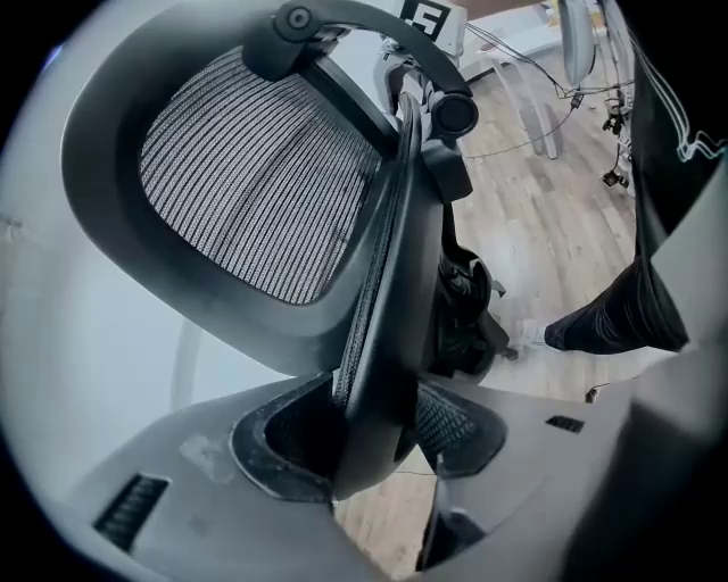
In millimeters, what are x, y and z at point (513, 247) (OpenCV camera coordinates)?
(841, -245, 791)

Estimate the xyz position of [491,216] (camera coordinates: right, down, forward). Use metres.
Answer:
(0.827, -0.485, 0.934)

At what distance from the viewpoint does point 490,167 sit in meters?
1.005

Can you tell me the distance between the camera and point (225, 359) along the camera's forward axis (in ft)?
3.797

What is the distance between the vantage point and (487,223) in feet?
3.121

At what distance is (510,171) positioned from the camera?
2.877 ft

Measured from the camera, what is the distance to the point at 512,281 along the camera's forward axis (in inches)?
29.79

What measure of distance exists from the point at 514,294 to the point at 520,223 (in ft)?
1.476

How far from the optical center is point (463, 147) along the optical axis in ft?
4.180

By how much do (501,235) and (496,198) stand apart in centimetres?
31.9

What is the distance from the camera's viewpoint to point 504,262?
0.815m

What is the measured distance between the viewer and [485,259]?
909 mm

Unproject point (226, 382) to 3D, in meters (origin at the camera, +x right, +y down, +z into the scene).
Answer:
(-1.177, 0.785, 1.113)

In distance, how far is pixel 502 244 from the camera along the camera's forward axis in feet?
2.779
